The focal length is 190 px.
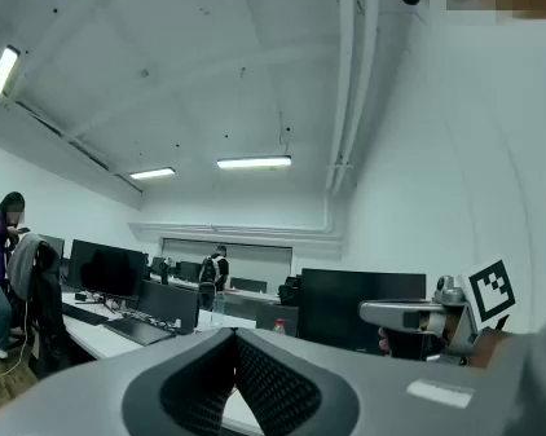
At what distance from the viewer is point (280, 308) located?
0.966 metres

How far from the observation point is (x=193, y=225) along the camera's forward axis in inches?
160.51

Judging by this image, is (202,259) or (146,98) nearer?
(146,98)

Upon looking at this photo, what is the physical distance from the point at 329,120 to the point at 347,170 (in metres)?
0.998

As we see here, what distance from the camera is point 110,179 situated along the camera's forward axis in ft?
12.652

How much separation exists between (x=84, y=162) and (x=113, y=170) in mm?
808

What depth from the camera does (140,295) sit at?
108.1cm

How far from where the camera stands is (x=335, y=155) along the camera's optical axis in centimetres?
274.9

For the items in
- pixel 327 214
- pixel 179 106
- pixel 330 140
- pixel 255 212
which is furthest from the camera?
pixel 255 212

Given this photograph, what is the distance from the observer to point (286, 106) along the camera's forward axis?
2.652 m

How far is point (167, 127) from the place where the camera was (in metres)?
2.954

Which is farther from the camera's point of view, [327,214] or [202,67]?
[327,214]

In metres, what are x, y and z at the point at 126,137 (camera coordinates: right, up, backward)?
(-2.831, 1.684, -3.052)

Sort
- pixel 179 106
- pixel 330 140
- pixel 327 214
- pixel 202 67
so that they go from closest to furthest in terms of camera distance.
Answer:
pixel 202 67 < pixel 179 106 < pixel 330 140 < pixel 327 214

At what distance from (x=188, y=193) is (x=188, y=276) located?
2149 mm

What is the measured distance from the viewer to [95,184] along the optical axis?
336.8cm

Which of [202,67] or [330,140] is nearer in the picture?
[202,67]

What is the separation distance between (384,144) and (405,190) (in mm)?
737

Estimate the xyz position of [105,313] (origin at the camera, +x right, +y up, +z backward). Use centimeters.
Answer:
(-106.3, -62.7, -88.0)

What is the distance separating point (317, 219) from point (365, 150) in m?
1.662

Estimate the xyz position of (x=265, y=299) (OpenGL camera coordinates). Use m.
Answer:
(-0.092, -1.435, -3.277)

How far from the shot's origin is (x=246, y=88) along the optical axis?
93.08 inches

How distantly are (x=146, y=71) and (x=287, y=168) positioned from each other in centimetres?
302.2
